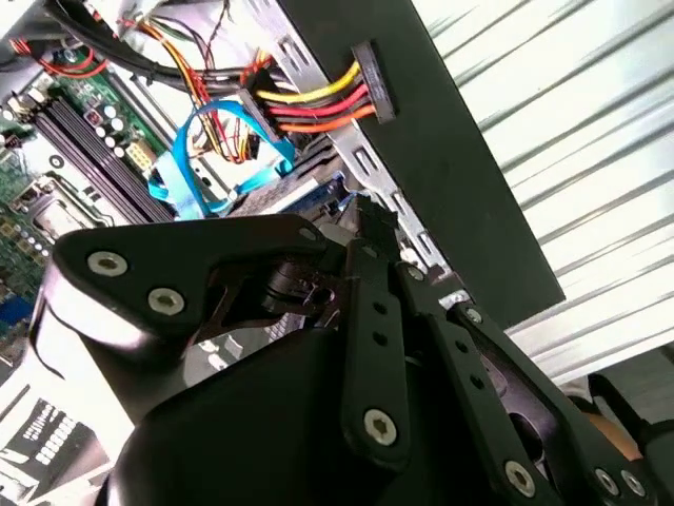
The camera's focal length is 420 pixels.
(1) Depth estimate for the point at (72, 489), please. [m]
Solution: ~0.281 meters.
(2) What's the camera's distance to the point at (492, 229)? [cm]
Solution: ~17.3 centimeters.
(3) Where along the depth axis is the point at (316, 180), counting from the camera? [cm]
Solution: ~19.5 centimeters.
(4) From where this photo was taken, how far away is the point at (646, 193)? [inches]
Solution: ~13.5 inches.
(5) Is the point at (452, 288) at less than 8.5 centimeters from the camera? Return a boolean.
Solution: False
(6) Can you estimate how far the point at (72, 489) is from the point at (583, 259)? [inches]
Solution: ~17.5 inches.
